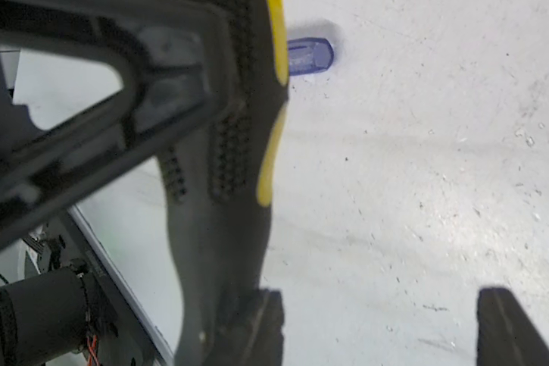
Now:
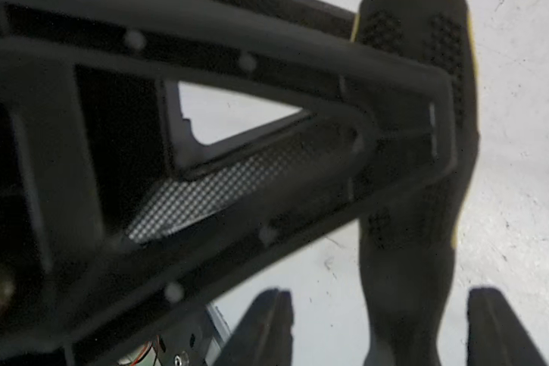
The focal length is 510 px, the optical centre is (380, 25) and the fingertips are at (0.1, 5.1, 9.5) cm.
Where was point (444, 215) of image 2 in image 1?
[245, 165]
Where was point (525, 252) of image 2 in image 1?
[438, 230]
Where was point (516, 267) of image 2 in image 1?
[432, 246]
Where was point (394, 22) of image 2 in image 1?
out of view
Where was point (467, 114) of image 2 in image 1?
[258, 57]
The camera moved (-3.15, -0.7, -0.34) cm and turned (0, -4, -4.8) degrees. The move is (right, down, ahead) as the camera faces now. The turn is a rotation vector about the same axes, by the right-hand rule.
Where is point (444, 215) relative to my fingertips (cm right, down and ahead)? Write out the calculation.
Match in image 1: (245, 165)
Lens distortion: small
Without the rotation = (245, 165) rotated by (0, 4, 4.8) degrees = (271, 153)
Disparity in x = 271 - 444 = -173 px
Pixels from centre = 271 - 380 = -109 px
Depth = (focal length * move right - pixels from centre * move ahead) / disparity = (510 * (-3.15) - (-109) * (-0.34)) / (-173) = (-1606.5 - 37.06) / (-173) = -1643.56 / (-173) = 9.5 cm
Right of the camera ≈ 1.2 cm
Down from the camera ≈ 3.3 cm
Offset = (right, down, depth) - fingertips = (1.2, 3.3, 9.5) - (0.1, 5.1, 9.5) = (1.1, -1.8, 0.0) cm
Between the fingers? maybe
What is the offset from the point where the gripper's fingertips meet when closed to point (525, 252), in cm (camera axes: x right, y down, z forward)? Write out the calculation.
Match in image 1: (438, 230)
Lens distortion: small
Without the rotation = (438, 230) rotated by (0, 4, 4.8) degrees = (457, 238)
Disparity in x = 457 - 525 = -68 px
Pixels from centre = 457 - 380 = 77 px
Depth = (focal length * move right - pixels from centre * move ahead) / disparity = (510 * (-3.15) - 77 * (-0.34)) / (-68) = (-1606.5 - (-26.18)) / (-68) = -1580.32 / (-68) = 23.2 cm
Right of the camera ≈ 6.6 cm
Down from the camera ≈ 9.6 cm
Offset = (right, down, depth) - fingertips = (6.6, 9.6, 23.2) - (0.1, 5.1, 9.5) = (6.5, 4.5, 13.7) cm
Between the fingers? no
